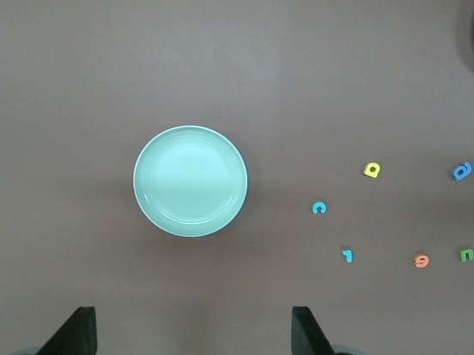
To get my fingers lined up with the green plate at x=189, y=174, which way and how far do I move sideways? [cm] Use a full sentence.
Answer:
Lining my fingers up with the green plate at x=189, y=174 takes a sideways move of 3.7 cm to the left.
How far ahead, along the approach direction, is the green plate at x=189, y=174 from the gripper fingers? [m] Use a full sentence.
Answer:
In the pointing direction, the distance still to close between the jaws and the green plate at x=189, y=174 is 0.436 m.
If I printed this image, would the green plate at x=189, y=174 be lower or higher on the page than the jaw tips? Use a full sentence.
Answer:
The green plate at x=189, y=174 is higher in the image.
